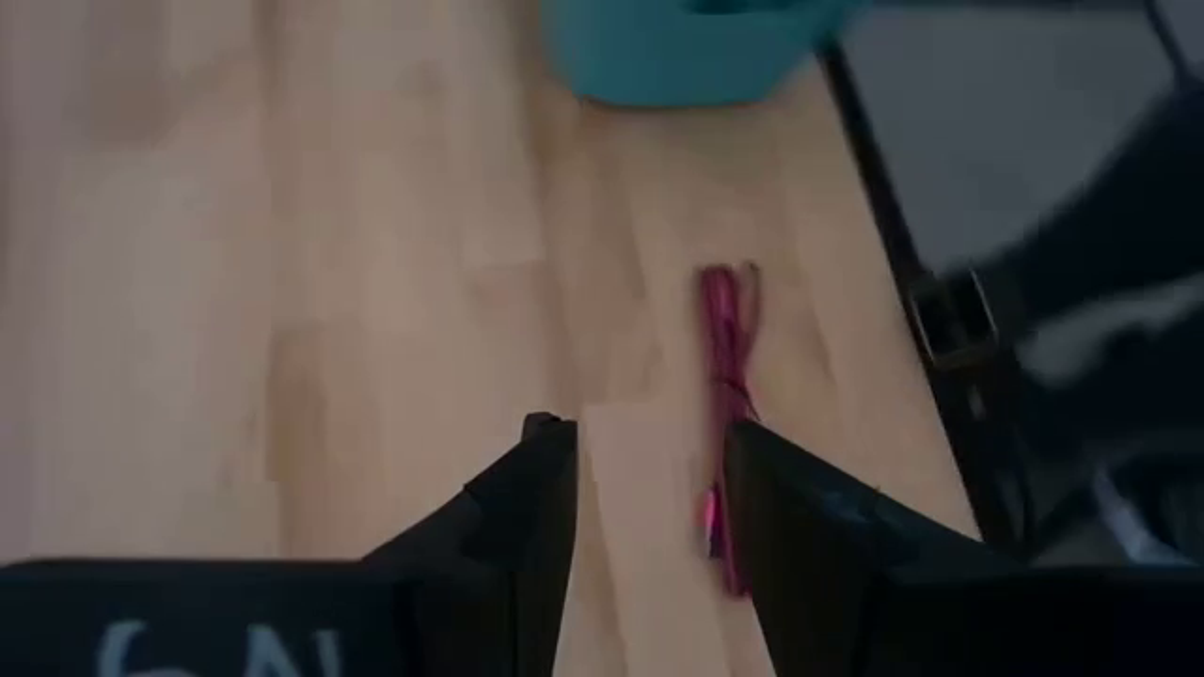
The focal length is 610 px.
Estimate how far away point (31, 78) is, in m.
0.296
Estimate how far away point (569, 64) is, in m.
0.340
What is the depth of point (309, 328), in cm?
28.7
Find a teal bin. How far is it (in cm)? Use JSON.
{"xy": [646, 53], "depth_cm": 30.9}
